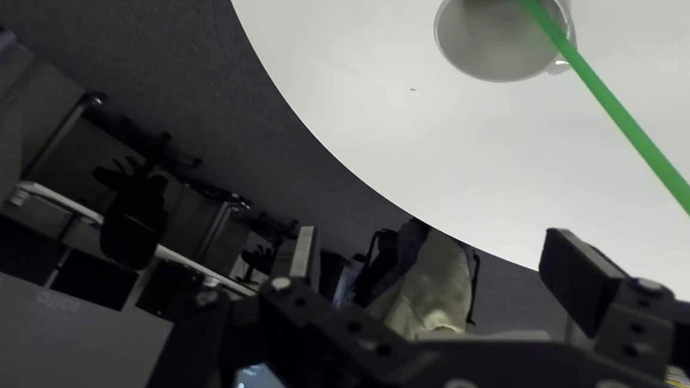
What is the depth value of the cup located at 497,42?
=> 0.317m or so.
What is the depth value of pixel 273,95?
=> 2.232m or so.
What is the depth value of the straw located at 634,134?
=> 0.208m or so.
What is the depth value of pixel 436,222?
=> 0.846m or so.
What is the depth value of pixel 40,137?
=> 2.976m or so.
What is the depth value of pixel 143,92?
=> 2.764m or so.
